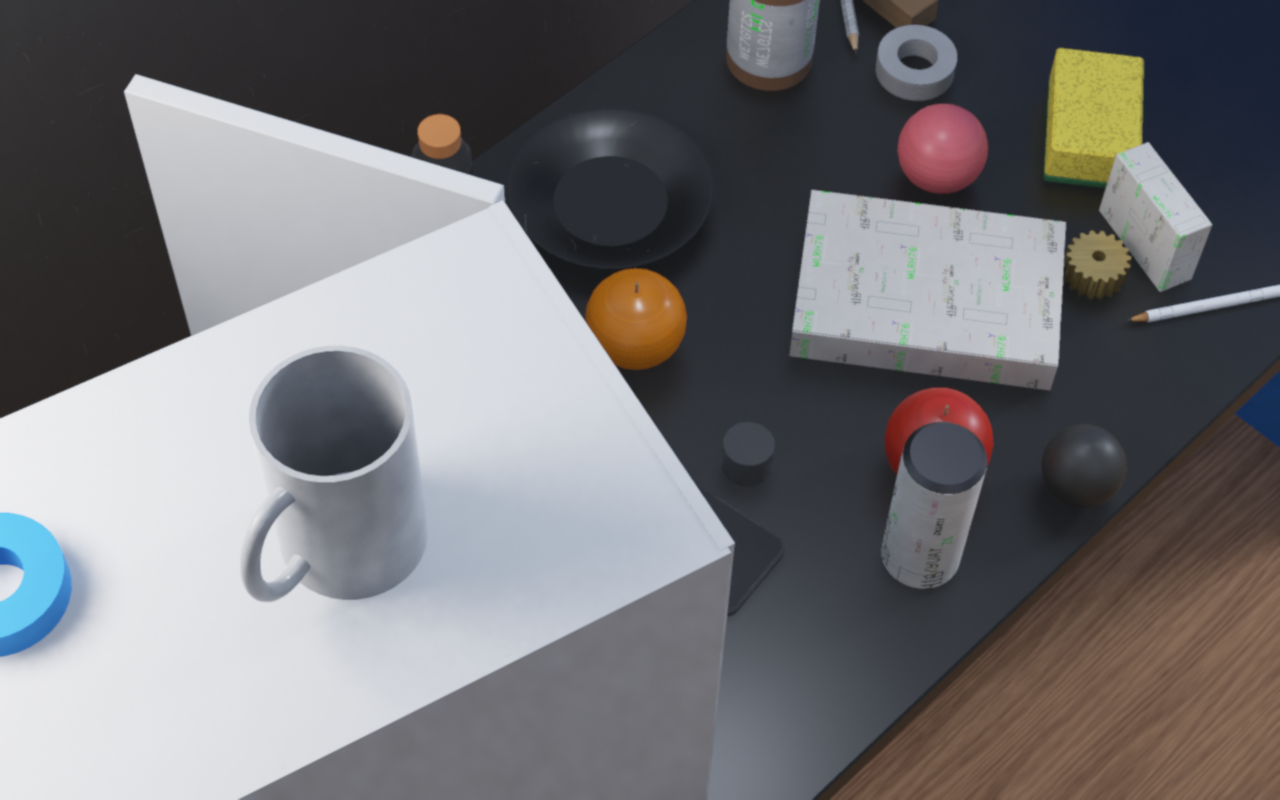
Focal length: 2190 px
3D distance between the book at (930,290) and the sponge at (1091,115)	0.2 m
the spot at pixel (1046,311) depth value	1.6 m
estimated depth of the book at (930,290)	1.6 m
